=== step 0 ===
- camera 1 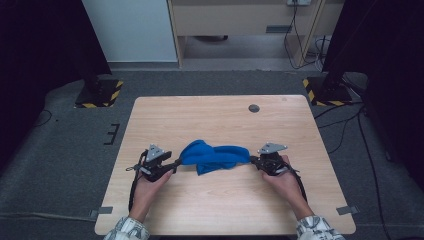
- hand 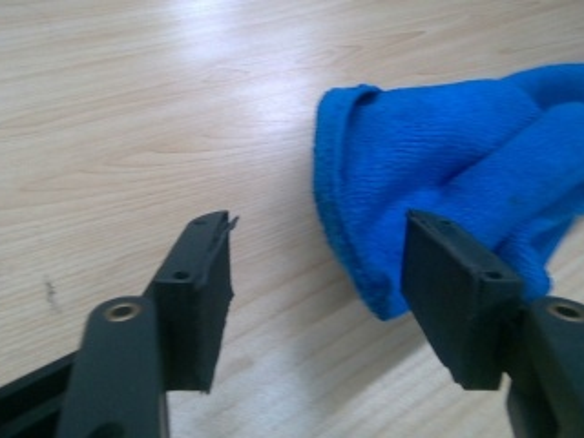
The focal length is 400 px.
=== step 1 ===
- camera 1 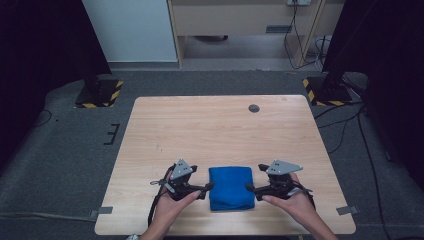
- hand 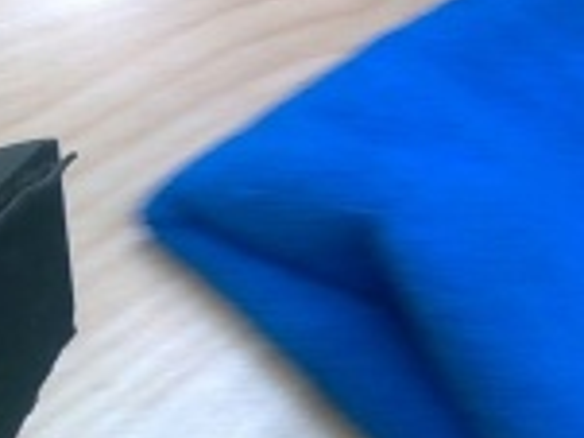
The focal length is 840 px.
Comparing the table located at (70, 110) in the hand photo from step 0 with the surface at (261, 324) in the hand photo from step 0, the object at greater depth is the table located at (70, 110) in the hand photo from step 0.
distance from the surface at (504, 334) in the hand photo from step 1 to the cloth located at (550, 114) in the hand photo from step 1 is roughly 72mm
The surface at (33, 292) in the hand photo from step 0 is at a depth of 149mm.
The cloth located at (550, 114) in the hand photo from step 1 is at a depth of 210mm.
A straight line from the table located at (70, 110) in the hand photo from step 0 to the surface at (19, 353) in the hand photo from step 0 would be 143mm long.
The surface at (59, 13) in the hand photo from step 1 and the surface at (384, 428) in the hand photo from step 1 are 138mm apart.
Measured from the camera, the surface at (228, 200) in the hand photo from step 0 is 192mm away.
